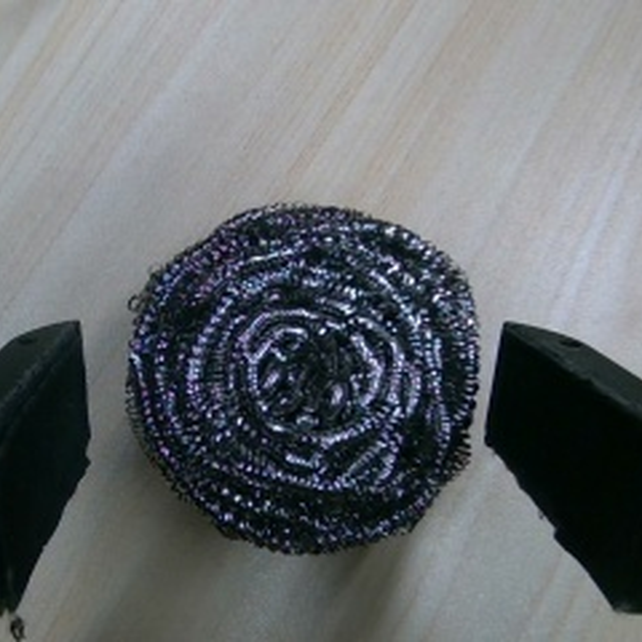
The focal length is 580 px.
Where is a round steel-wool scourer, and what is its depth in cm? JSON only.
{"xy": [303, 359], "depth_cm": 8.8}
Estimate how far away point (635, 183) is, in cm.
13.4
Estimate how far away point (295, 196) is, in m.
0.133
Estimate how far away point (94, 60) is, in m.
0.137
